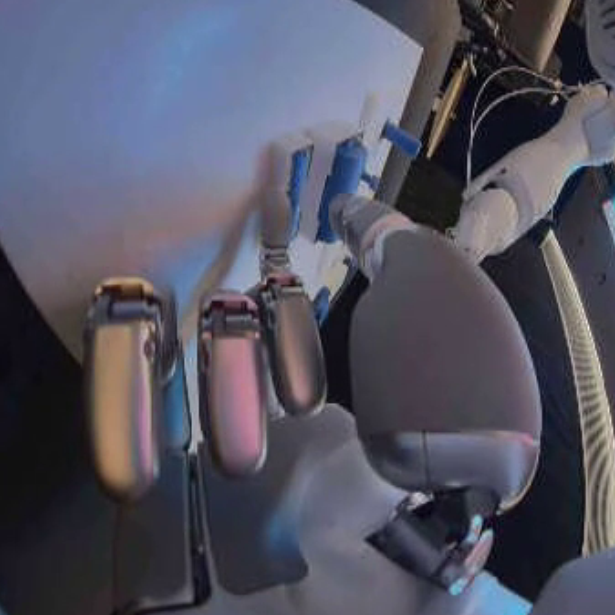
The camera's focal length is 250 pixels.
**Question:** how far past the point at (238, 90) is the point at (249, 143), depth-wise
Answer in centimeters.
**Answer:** about 2.1 cm

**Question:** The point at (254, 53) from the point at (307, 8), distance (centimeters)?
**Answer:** about 3.5 cm

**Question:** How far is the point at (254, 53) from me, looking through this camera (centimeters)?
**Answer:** about 7.2 cm

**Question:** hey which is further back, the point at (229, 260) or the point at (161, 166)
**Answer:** the point at (229, 260)

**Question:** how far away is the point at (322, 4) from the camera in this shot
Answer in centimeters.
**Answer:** about 7.9 cm

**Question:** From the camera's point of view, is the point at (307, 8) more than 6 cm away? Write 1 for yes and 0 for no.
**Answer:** 1

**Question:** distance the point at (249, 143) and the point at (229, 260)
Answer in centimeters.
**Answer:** about 5.3 cm

